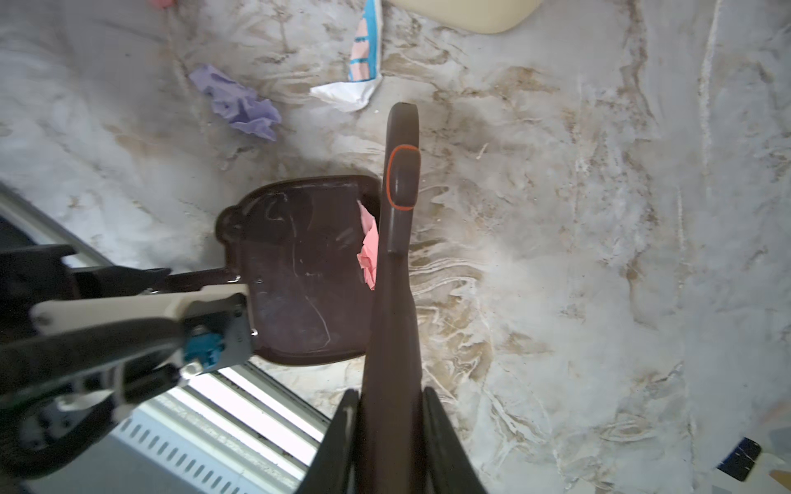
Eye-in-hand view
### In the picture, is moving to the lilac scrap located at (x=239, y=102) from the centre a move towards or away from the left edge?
Towards.

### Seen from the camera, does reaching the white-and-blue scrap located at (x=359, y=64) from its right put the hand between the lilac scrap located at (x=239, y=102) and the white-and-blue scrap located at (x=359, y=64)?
No.

